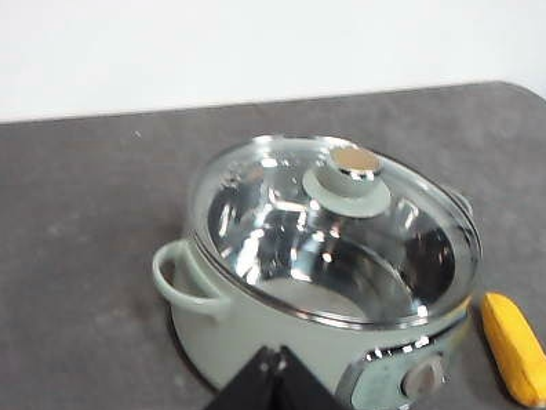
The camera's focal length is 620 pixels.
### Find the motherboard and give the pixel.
Not in view.

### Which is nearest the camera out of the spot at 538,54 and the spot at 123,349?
The spot at 123,349.

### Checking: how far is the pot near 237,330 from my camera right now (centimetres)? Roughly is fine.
44 centimetres.

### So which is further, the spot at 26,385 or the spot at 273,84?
The spot at 273,84.

